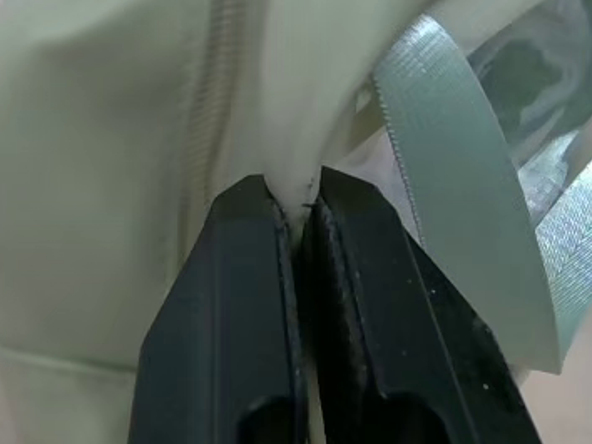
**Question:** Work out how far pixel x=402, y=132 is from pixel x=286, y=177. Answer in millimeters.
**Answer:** about 27 mm

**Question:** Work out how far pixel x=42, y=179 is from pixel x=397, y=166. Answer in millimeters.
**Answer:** about 67 mm

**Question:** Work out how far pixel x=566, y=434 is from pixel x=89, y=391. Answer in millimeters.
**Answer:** about 155 mm

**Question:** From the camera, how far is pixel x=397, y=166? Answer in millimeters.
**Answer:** about 114 mm

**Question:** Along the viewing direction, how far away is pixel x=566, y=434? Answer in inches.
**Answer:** about 8.9 in

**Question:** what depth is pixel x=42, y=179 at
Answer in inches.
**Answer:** about 4.9 in

